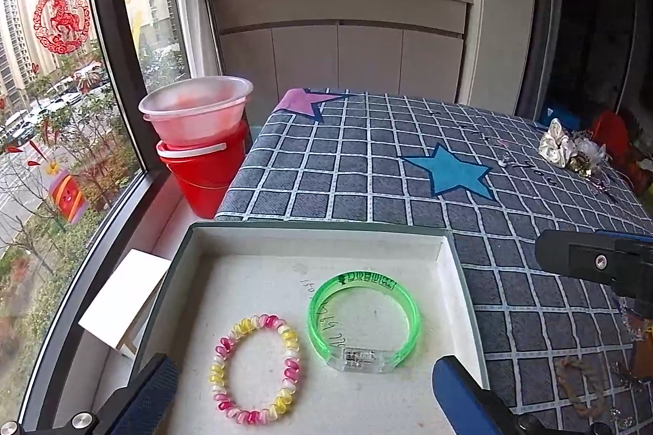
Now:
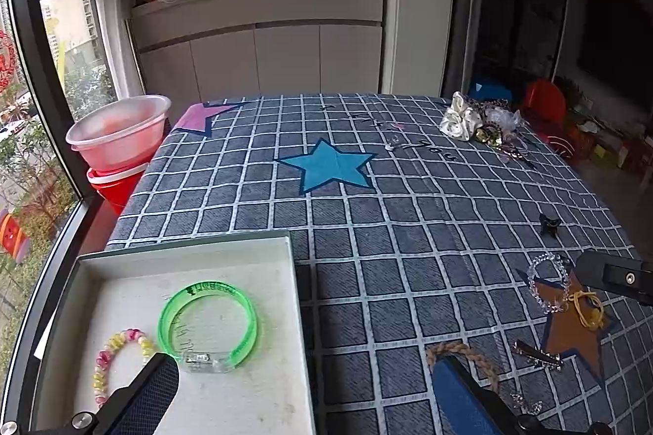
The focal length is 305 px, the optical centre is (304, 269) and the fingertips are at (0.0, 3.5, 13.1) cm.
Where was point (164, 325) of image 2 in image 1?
[313, 314]
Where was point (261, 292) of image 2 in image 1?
[415, 290]
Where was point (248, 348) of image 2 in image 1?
[410, 348]
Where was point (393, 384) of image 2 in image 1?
[530, 392]
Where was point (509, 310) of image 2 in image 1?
[608, 334]
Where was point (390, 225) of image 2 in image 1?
[518, 240]
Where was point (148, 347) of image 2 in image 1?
[292, 338]
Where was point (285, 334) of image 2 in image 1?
[444, 337]
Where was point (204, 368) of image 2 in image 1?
[364, 367]
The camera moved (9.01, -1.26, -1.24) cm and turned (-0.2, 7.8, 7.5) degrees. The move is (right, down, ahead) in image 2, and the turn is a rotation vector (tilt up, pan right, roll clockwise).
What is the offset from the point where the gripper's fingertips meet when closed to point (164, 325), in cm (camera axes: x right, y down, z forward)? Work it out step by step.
Match in image 1: (313, 314)
Lens distortion: too large to triangulate
Depth by eye ≈ 21.5 cm
Right of the camera ≈ -10.8 cm
Down from the camera ≈ 4.4 cm
From the fingertips = (right, down, depth) - fingertips = (-10.8, 4.4, 21.5) - (0.0, 3.5, 13.1) = (-10.8, 0.9, 8.4) cm
Would the fingertips close on that exact spot? no
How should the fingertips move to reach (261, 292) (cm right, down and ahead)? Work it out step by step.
Match in image 1: (415, 290)
Lens distortion: small
Without the rotation = (415, 290) rotated by (0.2, -7.8, -7.5) degrees = (372, 277)
Shift in x = 372 - 261 = 111 px
Pixels from centre = 372 - 304 = 68 px
Depth = (focal length * move right - pixels from centre * move ahead) / shift = (305 * 9.01 - 68 * (-1.24)) / 111 = (2748.05 - (-84.32)) / 111 = 2832.37 / 111 = 25.5 cm
Right of the camera = (x - centre x) * depth / focal length = (261 - 304) * 25.5 / 305 = -3.6 cm
Down from the camera = (y - centre y) * depth / focal length = (292 - 269) * 25.5 / 305 = 1.9 cm
From the fingertips = (right, down, depth) - fingertips = (-3.6, 1.9, 25.5) - (0.0, 3.5, 13.1) = (-3.6, -1.6, 12.4) cm
Would the fingertips close on that exact spot? no
